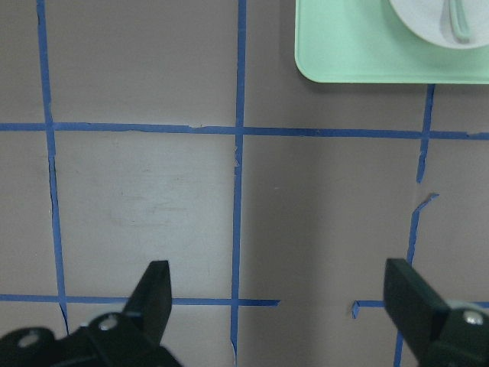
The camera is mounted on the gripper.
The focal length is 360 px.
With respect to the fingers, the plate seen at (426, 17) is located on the right.
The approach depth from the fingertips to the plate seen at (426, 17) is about 31 centimetres.
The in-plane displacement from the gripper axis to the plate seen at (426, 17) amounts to 19 centimetres to the right and 17 centimetres up.
